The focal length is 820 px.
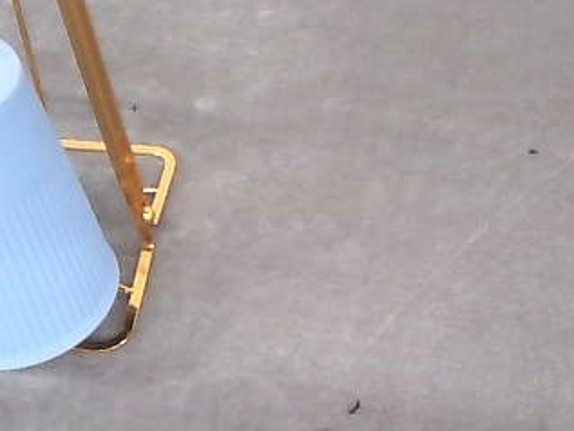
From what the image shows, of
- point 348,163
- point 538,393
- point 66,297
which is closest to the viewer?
point 66,297

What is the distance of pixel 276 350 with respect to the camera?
37.0 centimetres

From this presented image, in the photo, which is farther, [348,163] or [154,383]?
[348,163]

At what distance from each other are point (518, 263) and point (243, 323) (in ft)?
0.448

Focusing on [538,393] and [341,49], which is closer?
[538,393]

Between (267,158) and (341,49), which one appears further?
(341,49)

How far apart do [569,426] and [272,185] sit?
191 millimetres

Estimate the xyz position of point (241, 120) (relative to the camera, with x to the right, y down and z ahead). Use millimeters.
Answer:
(-26, -54, 469)

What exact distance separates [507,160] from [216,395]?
0.203 metres

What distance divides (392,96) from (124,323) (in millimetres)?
204

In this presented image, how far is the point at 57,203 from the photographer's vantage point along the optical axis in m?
0.296

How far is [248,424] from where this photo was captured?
1.138ft

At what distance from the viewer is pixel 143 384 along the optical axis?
0.362m

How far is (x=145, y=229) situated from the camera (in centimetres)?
40.1

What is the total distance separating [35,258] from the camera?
0.297 m

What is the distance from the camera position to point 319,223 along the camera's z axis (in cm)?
41.8

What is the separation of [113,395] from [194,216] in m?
0.107

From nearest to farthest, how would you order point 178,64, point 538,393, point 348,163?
point 538,393, point 348,163, point 178,64

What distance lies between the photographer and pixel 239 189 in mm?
436

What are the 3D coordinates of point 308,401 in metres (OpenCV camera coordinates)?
(0.009, 0.081, 0.353)

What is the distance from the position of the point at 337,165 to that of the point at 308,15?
13.1 cm

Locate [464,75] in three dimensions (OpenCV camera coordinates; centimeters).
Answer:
(10.4, -8.2, 48.5)

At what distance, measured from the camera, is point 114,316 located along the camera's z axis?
38.6cm
